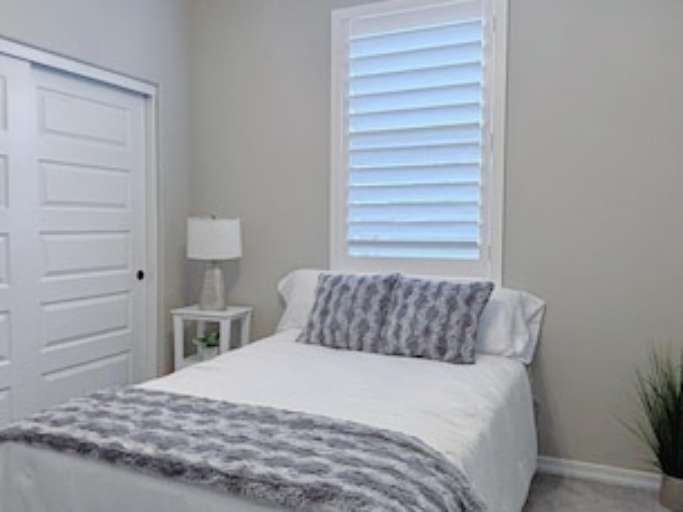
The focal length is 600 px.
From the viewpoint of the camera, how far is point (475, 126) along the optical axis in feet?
10.00

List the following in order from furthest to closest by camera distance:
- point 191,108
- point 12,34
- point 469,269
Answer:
point 191,108 → point 469,269 → point 12,34

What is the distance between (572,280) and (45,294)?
2584mm

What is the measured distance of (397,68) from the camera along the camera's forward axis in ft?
10.5

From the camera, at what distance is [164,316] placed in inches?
145

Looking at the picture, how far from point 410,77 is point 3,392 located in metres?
2.54

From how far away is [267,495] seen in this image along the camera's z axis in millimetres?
1321

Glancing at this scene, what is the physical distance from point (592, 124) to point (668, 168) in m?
0.38

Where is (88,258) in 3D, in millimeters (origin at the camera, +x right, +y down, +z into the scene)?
(-1373, 12, 3172)

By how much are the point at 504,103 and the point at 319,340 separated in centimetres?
148

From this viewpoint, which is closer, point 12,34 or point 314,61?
point 12,34

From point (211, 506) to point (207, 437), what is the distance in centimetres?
24

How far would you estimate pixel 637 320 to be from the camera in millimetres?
2838

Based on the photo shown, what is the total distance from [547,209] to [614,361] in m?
0.78

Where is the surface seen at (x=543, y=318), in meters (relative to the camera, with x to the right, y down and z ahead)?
(0.97, 0.31, 2.98)

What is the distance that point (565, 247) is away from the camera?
9.67ft

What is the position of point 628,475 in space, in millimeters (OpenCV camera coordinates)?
(1328, 1024, 2874)

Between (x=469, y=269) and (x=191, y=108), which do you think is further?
(x=191, y=108)

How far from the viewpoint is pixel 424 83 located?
3.14m

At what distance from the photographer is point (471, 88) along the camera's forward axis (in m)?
3.05

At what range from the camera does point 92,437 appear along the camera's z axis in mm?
1573

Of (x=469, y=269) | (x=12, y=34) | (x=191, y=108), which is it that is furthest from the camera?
(x=191, y=108)

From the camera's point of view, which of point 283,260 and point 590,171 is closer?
point 590,171
